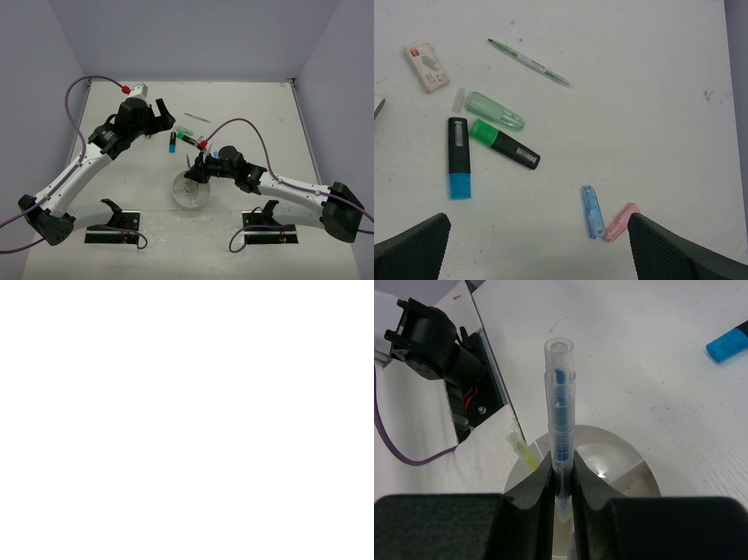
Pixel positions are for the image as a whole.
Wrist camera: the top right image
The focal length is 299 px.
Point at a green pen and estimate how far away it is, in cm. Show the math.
Position in the image: (529, 62)
Opposite edges: (487, 39), (570, 86)
Size in pixels = √((570 - 487)² + (86 - 39)²) = 95 px
True size ≈ 14.3 cm
Depth = focal length × true size / size in pixels = 299 × 14.3 / 95 = 45.0 cm
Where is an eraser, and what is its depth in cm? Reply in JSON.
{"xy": [427, 66], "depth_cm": 36.7}
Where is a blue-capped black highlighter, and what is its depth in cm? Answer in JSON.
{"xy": [458, 157], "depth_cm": 37.9}
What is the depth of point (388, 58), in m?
0.361
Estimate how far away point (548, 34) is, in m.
0.468
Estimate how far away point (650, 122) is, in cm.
56.1
